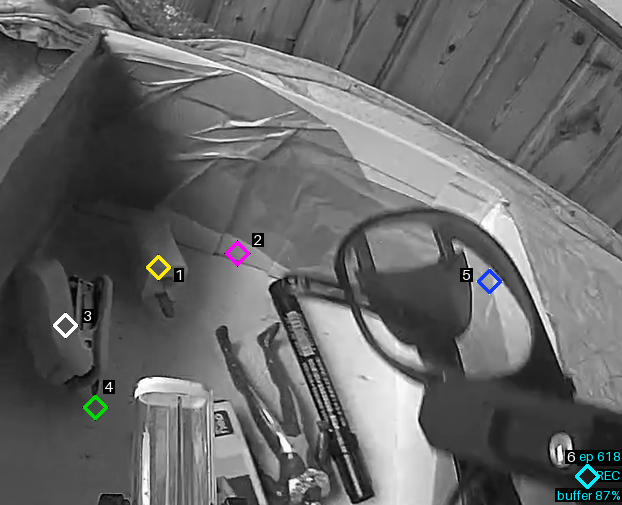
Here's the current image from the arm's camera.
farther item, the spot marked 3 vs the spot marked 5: spot marked 5
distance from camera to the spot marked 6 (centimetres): 9.5
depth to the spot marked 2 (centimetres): 33.8
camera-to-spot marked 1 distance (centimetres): 27.9
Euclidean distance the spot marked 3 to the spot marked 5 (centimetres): 20.5
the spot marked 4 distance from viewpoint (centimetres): 23.8
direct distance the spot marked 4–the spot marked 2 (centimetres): 13.3
